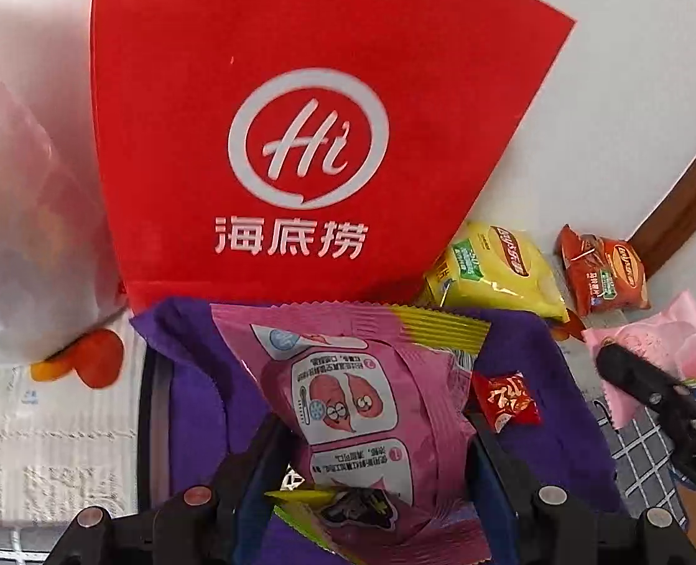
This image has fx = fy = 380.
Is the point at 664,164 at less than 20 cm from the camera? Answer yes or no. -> no
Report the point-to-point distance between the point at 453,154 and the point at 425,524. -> 19.1 cm
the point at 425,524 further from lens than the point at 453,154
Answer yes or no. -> no
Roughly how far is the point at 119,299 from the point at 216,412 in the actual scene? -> 12.5 cm
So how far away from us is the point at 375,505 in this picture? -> 8.5 cm
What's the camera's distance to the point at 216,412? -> 22.6 cm
